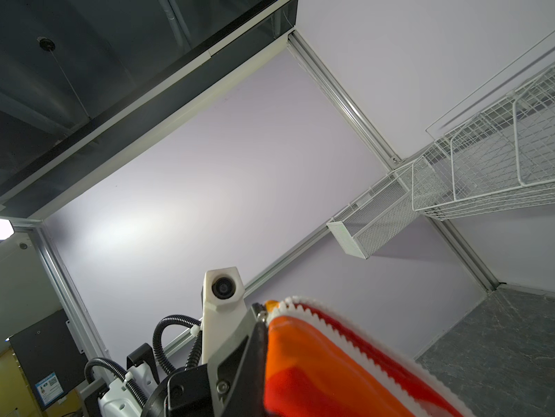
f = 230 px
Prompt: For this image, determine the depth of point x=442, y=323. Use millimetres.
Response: approximately 684 mm

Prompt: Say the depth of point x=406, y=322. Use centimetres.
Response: approximately 69.1 cm

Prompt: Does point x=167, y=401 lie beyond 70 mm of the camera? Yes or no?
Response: yes

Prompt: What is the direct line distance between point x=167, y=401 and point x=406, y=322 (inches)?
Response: approximately 28.3 in

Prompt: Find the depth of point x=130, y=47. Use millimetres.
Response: approximately 2022 mm

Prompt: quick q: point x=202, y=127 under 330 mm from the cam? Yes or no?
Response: no

